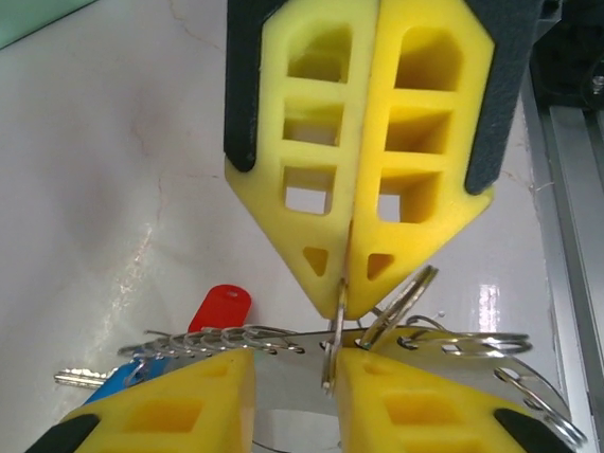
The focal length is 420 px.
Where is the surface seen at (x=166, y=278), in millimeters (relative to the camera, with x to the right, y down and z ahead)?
(-72, 28, 222)

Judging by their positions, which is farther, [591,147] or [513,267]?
[591,147]

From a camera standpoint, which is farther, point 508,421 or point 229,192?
point 229,192

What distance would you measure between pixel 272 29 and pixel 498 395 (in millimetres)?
96

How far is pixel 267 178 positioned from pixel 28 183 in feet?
0.82

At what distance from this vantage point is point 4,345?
0.666 feet

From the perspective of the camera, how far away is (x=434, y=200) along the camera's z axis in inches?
3.09

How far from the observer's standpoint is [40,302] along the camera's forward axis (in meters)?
0.21

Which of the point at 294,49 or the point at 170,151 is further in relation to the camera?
the point at 170,151

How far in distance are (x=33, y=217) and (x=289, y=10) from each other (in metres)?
0.24

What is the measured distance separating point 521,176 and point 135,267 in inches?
9.22

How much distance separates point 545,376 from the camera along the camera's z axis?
0.19 meters

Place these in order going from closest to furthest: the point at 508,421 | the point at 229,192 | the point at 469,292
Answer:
1. the point at 508,421
2. the point at 469,292
3. the point at 229,192

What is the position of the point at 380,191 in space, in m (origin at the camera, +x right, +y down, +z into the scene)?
(0.016, -0.007, 0.087)

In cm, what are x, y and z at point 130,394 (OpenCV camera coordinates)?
(-3.0, 2.9, 7.2)

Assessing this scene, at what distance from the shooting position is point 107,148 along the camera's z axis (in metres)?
0.28

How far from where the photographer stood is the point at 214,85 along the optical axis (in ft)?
1.01

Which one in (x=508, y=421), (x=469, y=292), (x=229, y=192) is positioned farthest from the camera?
(x=229, y=192)

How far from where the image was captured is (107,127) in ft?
0.94

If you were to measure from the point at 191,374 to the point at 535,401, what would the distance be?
0.258 feet

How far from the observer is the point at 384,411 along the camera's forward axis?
0.07m

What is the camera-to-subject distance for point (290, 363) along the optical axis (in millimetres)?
105

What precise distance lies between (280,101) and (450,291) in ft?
0.57
